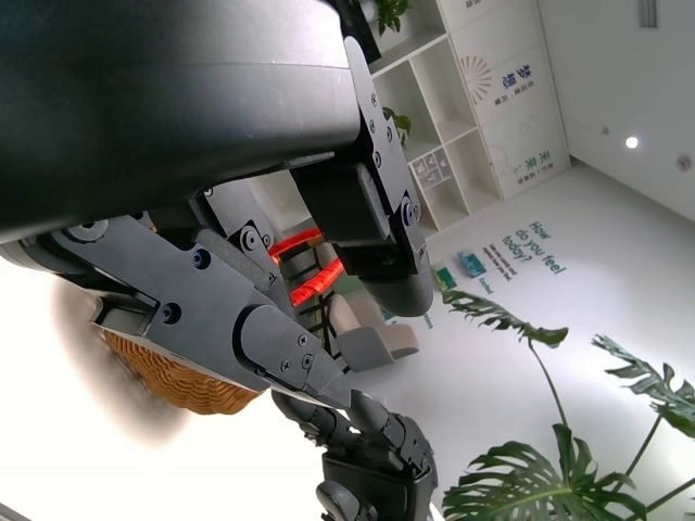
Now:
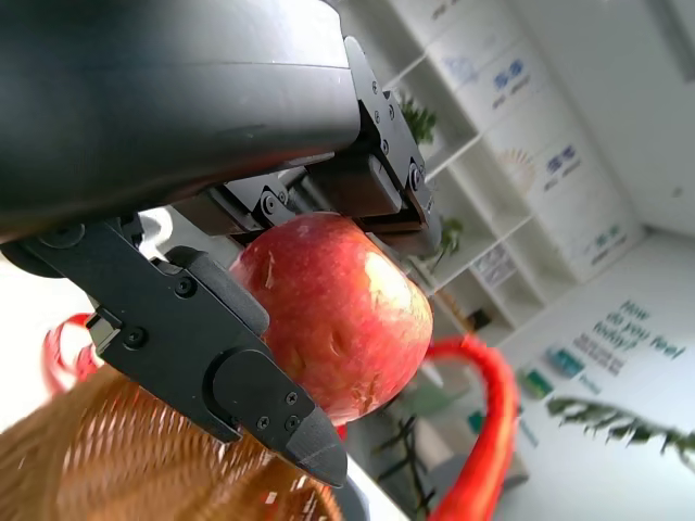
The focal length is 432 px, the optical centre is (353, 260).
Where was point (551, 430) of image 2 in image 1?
[443, 315]
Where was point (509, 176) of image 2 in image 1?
[465, 83]
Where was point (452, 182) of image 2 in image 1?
[410, 77]
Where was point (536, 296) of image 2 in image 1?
[463, 204]
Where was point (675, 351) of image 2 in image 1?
[559, 268]
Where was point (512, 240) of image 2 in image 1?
[453, 147]
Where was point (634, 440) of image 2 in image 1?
[498, 327]
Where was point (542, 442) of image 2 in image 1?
[436, 325]
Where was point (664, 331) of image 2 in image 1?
[555, 252]
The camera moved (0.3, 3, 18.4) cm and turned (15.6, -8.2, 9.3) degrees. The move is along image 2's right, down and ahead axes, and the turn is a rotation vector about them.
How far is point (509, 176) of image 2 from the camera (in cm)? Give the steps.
Match in image 1: (465, 83)
Lens distortion: small
With the camera's turn undone = (465, 83) rotated by (-15.6, 8.2, -9.3) degrees = (502, 185)
Parallax in y = 185 − 176 = 9 px, too small to triangulate
Estimated depth ≈ 350.7 cm
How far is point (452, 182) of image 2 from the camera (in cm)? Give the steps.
Match in image 1: (410, 77)
Lens distortion: small
With the camera's turn undone = (410, 77) rotated by (-15.6, 8.2, -9.3) degrees = (448, 190)
Parallax in y = 190 − 182 = 8 px, too small to triangulate
Estimated depth ≈ 368.3 cm
